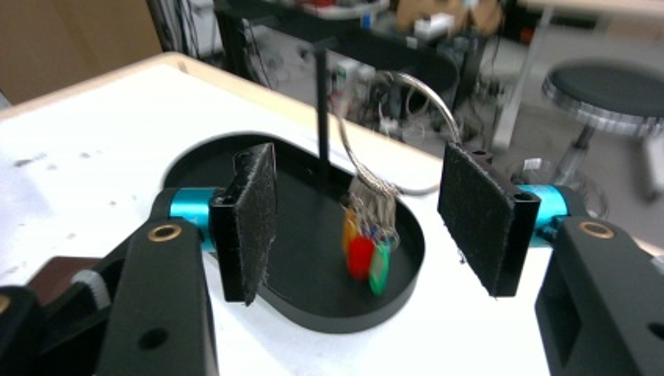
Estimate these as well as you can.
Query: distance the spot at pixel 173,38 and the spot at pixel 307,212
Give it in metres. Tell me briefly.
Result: Roughly 1.934 m in a straight line.
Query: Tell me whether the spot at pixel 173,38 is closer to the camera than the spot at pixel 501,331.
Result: no
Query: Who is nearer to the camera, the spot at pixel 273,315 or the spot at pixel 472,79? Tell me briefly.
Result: The spot at pixel 273,315, I think.
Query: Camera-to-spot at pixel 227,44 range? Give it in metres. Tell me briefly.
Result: Depth: 1.420 m.
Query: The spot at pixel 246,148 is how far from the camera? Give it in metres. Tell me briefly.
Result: Estimated at 0.436 m.
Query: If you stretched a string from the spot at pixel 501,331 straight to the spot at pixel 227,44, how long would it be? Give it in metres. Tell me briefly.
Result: Roughly 1.469 m in a straight line.
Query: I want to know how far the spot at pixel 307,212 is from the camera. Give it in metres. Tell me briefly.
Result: About 0.366 m.
